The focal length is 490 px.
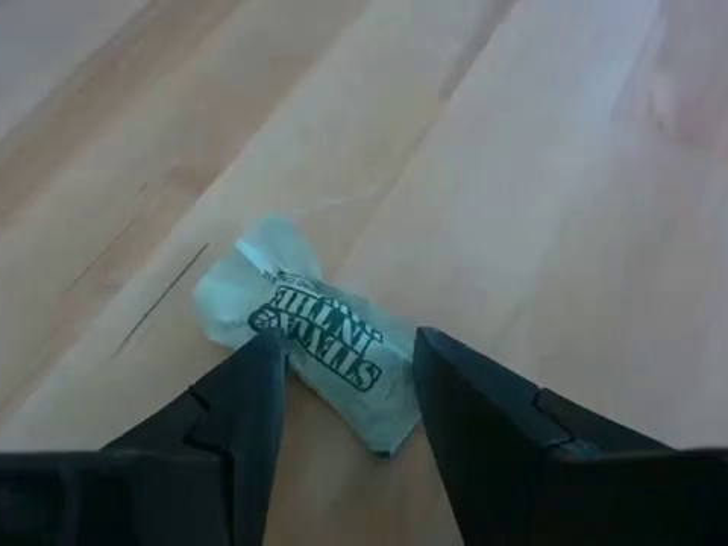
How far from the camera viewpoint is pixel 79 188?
13.5cm

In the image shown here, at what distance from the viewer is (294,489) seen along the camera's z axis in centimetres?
9.8

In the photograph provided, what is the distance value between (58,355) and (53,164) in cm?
6.4

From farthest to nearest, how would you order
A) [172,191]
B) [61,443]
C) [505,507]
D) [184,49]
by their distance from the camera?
[184,49], [172,191], [61,443], [505,507]

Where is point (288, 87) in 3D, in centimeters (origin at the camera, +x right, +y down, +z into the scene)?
(-2.4, -6.0, 15.6)

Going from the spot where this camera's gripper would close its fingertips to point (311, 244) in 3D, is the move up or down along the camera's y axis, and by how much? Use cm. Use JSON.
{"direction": "up", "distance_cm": 2.5}

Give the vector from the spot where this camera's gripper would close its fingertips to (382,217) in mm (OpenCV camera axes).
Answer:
(6, -33, 21)

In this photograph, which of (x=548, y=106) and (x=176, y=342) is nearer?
(x=176, y=342)

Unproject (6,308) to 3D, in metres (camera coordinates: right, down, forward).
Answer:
(-0.090, 0.009, 0.116)

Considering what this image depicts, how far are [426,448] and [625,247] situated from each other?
0.232ft

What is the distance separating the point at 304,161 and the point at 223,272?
45 mm

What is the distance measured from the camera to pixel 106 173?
13.7 cm

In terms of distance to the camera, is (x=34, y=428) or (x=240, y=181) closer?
(x=34, y=428)

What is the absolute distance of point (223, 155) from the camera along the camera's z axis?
0.142 meters

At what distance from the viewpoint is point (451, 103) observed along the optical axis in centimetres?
15.2

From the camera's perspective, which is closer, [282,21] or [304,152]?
[304,152]

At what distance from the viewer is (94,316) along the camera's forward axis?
4.54 inches

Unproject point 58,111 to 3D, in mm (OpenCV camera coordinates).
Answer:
(-99, -53, 150)

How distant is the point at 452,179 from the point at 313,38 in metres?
0.076

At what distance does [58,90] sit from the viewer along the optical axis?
0.510ft

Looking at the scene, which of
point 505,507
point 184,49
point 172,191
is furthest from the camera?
point 184,49

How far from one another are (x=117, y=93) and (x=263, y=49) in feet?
0.167

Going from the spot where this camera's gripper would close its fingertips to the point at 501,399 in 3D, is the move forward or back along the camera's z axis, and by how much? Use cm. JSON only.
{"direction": "back", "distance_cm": 3.5}

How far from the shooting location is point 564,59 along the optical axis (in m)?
0.163

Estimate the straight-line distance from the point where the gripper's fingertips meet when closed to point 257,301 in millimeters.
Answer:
26

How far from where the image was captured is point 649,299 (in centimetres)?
12.1
